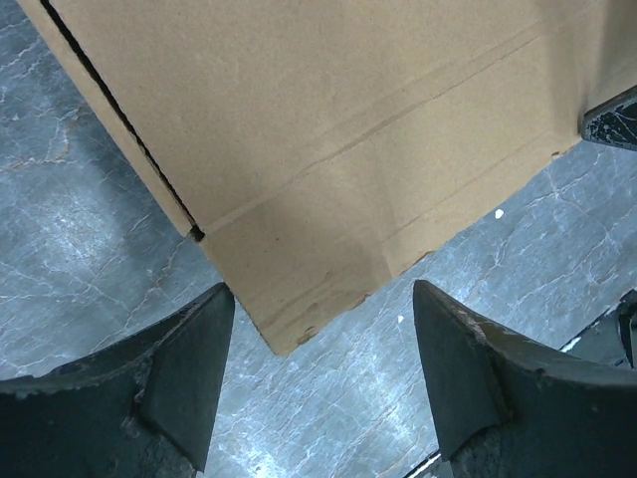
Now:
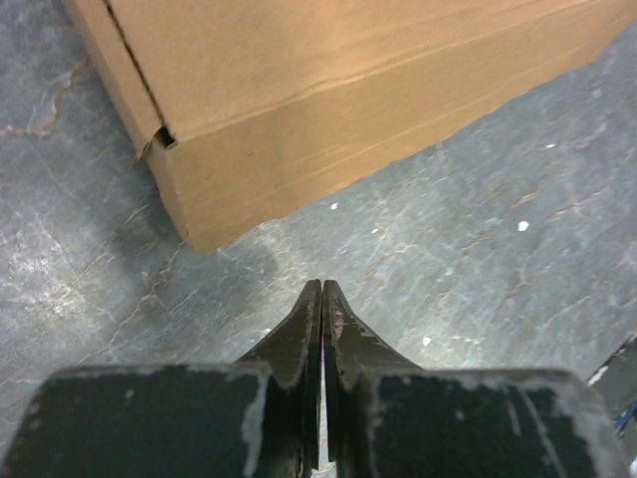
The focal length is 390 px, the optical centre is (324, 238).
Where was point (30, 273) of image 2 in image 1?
[58, 274]
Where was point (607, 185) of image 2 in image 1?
[590, 170]
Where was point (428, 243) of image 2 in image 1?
hidden
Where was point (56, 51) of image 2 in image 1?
[64, 91]
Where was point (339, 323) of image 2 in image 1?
on the gripper
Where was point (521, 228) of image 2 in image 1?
[496, 216]
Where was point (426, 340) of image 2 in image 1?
[400, 317]
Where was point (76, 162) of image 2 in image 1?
[87, 183]
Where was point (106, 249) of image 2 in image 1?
[117, 252]
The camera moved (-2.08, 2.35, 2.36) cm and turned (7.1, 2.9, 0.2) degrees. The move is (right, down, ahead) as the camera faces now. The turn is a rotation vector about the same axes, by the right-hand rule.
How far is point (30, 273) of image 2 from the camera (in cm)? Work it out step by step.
Match in image 1: (58, 274)
Lens distortion: small
With the camera's turn undone = (58, 274) rotated by (-7.1, -2.9, -0.2) degrees = (22, 327)
Shift in y = 327 - 273 = 54 px
Pixels from centre = 327 - 238 = 89 px
Depth = (focal length * move down - pixels from centre * move ahead) / shift = (390 * 2.35 - 89 * 2.36) / 54 = (916.5 - 210.04) / 54 = 706.46 / 54 = 13.1 cm
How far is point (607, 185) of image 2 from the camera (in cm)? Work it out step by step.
Match in image 1: (590, 170)
Lens distortion: small
With the camera's turn undone = (590, 170) rotated by (-7.1, -2.9, -0.2) degrees = (559, 220)
Shift in x = 559 - 607 = -48 px
Pixels from centre = 559 - 324 = 235 px
Depth = (focal length * move right - pixels from centre * move ahead) / shift = (390 * (-2.08) - 235 * 2.36) / (-48) = (-811.2 - 554.6) / (-48) = -1365.8 / (-48) = 28.5 cm
